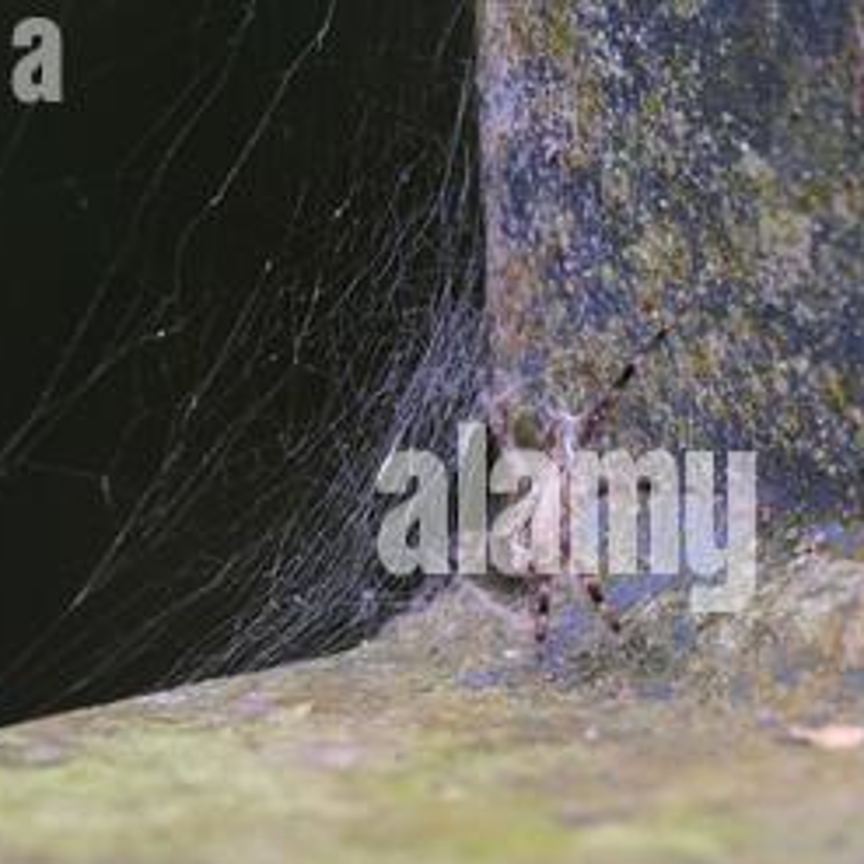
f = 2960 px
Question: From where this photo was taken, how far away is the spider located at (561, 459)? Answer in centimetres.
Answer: Around 18.7 centimetres.

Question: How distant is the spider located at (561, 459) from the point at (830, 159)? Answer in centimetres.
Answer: About 3.1 centimetres.

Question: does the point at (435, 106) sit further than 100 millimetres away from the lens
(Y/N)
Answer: Y

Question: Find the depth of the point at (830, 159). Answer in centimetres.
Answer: That's 16.5 centimetres.

